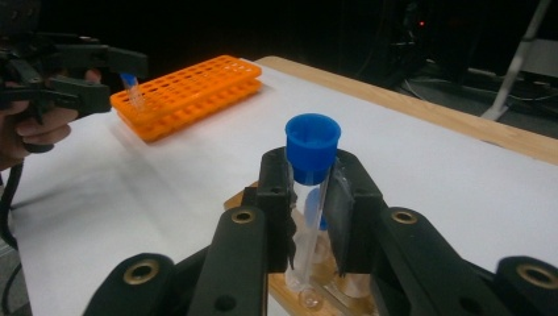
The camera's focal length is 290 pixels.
- Give me the longest visible dimension of the blue cap at <312, 131>.
- 21 millimeters.
- need width of the blue cap at <312, 131>
- 14 millimeters.
- how far the orange tube rack at <198, 90> from the blue cap at <312, 131>
- 425 millimeters.
